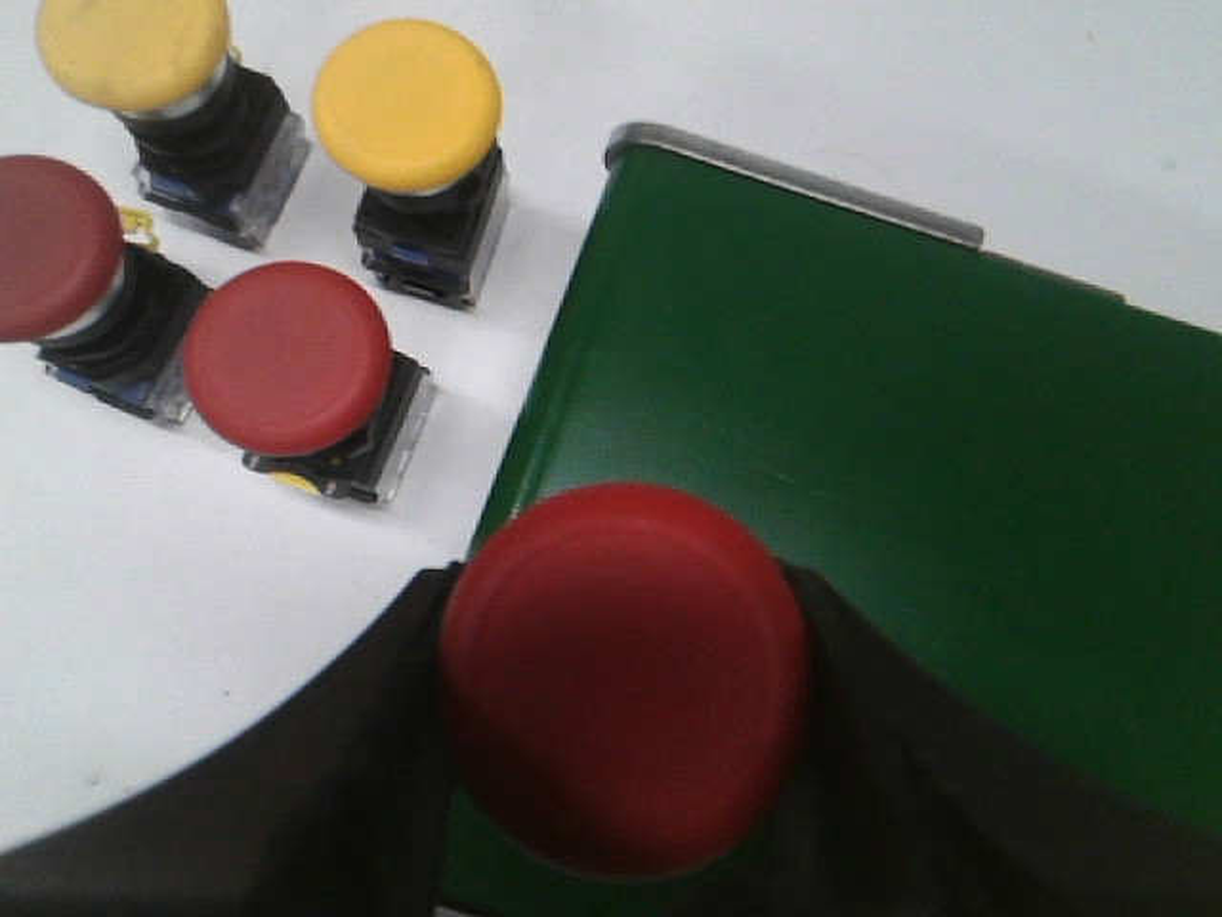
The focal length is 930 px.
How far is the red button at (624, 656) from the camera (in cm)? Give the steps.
True span ≈ 4.2 cm
Endpoints: (624, 484), (624, 877)
Span in pixels = 877 - 484 = 393 px
Distance from the camera = focal length · true span / span in pixels = 930 · 4.2 / 393 = 9.9 cm
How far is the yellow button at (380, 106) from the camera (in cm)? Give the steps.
True span ≈ 3.7 cm
Endpoints: (314, 106), (499, 106)
Span in pixels = 499 - 314 = 185 px
Distance from the camera = focal length · true span / span in pixels = 930 · 3.7 / 185 = 18.6 cm
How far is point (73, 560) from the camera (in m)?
0.24
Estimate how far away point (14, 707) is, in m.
0.23
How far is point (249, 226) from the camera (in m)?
0.25
